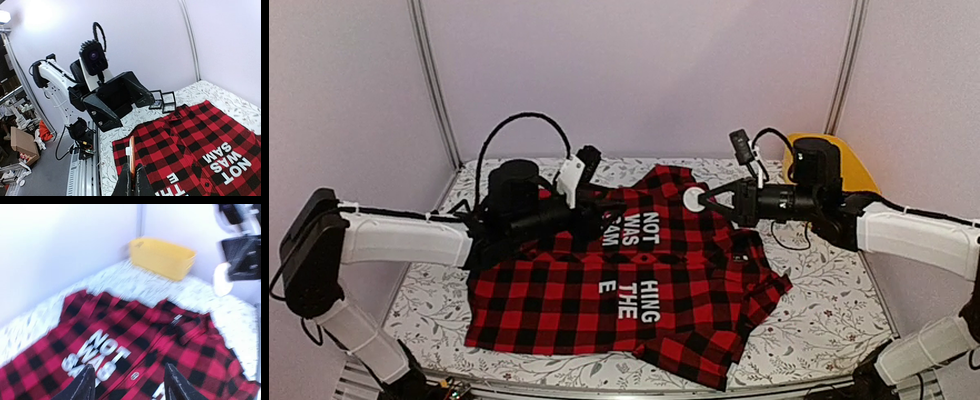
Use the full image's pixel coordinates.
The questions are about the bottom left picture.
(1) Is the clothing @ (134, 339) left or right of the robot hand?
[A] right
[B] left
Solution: [A]
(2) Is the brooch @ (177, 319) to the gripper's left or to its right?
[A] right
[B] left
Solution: [A]
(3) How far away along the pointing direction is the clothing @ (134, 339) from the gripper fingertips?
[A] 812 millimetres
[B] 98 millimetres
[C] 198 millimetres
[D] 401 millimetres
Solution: [C]
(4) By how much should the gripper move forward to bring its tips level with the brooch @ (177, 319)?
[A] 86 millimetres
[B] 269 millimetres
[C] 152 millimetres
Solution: [B]
